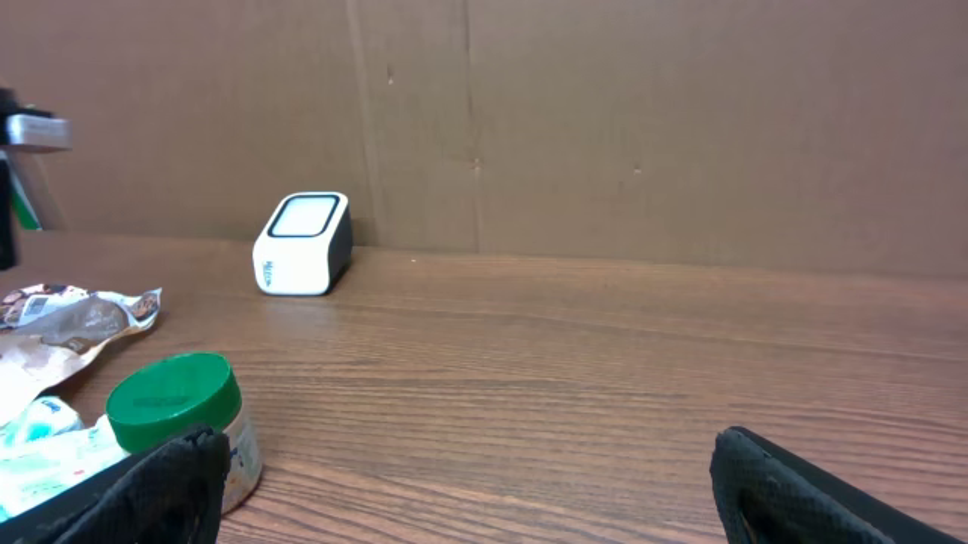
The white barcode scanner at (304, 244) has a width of 10.9 cm.
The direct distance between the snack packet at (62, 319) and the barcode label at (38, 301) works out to 5.3 cm.
